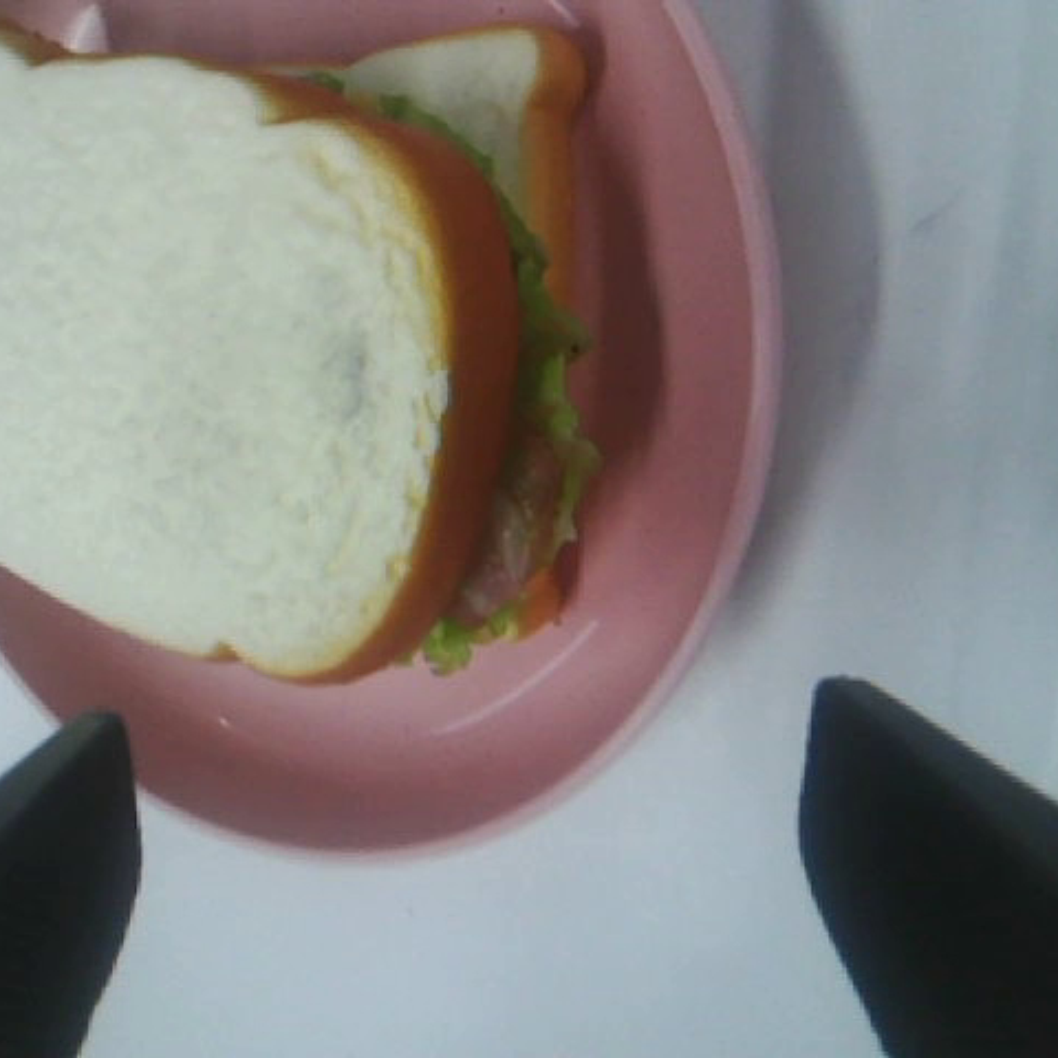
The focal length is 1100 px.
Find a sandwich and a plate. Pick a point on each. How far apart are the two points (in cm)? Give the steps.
Sandwich: at (162, 353), depth ≈ 18.7 cm
Plate: at (668, 444), depth ≈ 19.7 cm
Gap across the image ≈ 8.9 cm
Depth gap = 19.7 − 18.7 = 1.0 cm
Total distance = √(gap across the image² + depth gap²) = √(8.9² + 1.0²) = 9.0 cm
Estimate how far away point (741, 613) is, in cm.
20.6
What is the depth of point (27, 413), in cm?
20.5
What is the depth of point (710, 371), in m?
0.182
